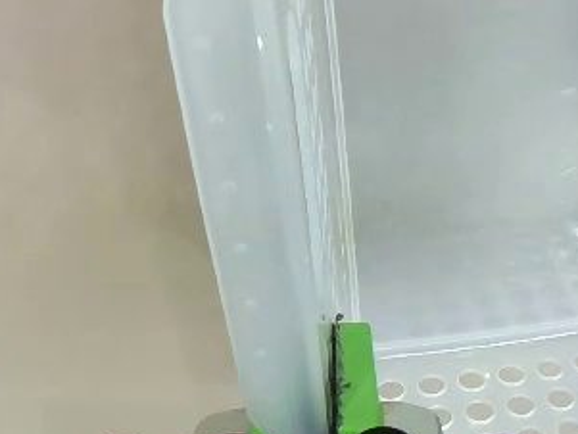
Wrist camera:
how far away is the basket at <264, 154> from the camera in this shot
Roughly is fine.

Approximately 9 cm.

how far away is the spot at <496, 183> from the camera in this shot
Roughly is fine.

Approximately 18 cm.

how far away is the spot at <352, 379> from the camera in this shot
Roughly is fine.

Approximately 12 cm.

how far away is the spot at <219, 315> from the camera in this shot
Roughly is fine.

Approximately 21 cm.

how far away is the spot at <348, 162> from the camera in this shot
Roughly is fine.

Approximately 18 cm.

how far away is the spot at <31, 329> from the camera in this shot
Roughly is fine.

Approximately 21 cm.

